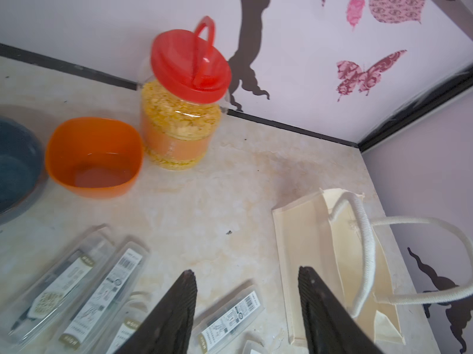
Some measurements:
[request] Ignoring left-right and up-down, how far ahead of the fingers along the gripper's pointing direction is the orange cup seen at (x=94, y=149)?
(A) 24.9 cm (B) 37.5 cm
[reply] A
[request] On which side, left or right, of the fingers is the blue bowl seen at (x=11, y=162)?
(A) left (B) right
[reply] A
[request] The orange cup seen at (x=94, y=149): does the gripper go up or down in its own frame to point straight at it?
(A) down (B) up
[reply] A
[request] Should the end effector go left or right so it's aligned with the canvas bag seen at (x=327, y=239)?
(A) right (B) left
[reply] A
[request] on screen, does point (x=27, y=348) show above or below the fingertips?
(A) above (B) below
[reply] B
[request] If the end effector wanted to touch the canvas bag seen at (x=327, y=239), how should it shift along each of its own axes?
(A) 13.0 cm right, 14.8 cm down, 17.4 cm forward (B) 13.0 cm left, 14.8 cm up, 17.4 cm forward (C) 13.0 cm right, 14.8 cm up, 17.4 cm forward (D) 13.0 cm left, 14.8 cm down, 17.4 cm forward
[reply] A
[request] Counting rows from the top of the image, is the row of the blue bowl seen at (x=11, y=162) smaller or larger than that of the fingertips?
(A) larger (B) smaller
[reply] B
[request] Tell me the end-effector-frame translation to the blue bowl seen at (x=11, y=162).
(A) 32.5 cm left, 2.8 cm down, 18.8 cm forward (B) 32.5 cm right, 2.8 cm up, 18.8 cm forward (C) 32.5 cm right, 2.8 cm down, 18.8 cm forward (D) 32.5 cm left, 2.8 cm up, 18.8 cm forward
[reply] A
